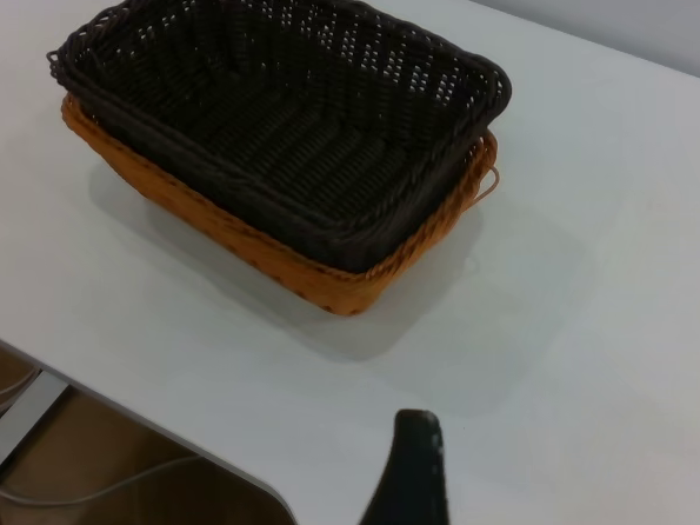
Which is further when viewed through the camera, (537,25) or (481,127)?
(537,25)

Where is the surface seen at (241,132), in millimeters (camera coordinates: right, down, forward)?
(-93, -112, 618)

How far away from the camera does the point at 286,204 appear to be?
436 millimetres

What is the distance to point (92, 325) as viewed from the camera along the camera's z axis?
0.532 m

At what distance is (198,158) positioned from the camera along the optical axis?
460 mm

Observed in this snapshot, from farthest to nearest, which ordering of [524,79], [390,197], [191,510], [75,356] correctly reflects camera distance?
[191,510]
[524,79]
[75,356]
[390,197]

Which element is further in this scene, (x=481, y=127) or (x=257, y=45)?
(x=257, y=45)

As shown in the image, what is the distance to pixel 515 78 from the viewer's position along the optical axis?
2.292ft

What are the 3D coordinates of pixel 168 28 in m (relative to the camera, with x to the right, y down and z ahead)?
(-0.149, -0.192, 0.593)

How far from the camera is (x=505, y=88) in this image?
0.484 meters

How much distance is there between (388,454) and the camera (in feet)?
1.574

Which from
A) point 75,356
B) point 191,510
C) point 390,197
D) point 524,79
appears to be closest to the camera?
point 390,197

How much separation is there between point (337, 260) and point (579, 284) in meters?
0.227

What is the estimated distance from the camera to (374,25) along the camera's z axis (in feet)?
1.775

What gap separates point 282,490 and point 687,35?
58.4 cm

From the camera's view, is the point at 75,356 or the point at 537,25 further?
the point at 537,25

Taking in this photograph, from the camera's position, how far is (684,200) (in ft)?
2.020

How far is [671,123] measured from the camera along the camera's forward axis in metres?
0.670

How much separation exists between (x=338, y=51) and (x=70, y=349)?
30.8 centimetres

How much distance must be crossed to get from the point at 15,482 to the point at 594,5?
3.838 feet

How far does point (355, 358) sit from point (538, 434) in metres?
0.136

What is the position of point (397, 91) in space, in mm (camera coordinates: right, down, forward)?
(37, -135, 565)

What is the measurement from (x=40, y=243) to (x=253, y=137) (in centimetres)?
19.2
